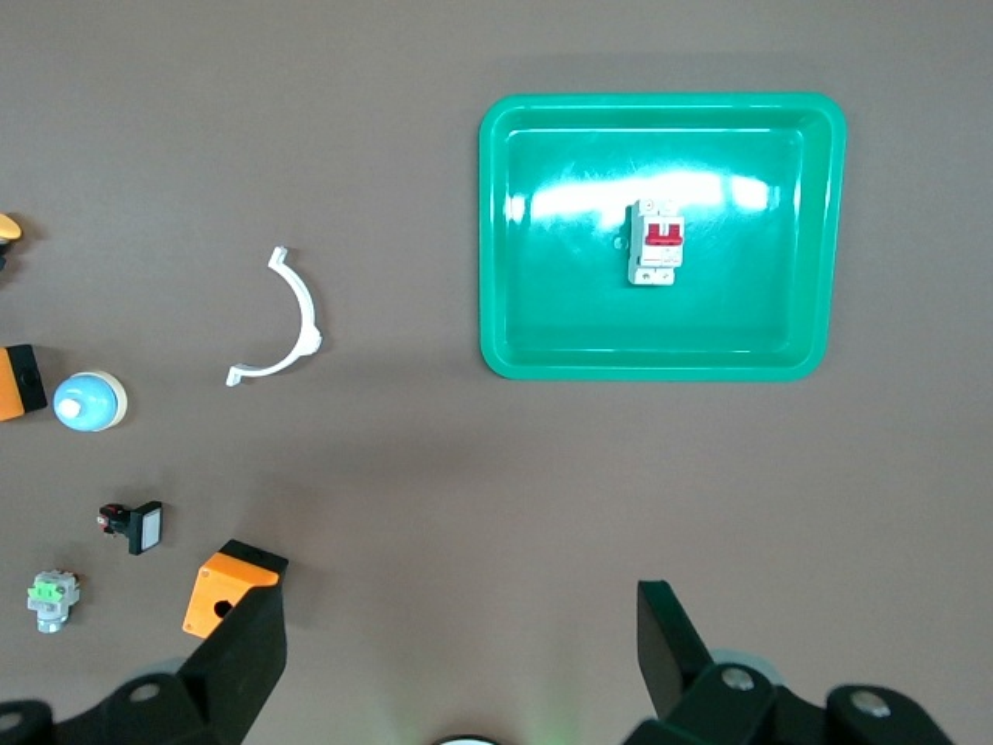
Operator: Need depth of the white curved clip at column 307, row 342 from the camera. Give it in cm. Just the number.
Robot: 60.0
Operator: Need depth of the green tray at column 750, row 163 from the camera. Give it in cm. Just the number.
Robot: 56.8
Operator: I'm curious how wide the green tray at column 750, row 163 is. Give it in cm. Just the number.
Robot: 33.0
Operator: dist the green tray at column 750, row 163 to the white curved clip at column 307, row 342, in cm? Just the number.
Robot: 46.3
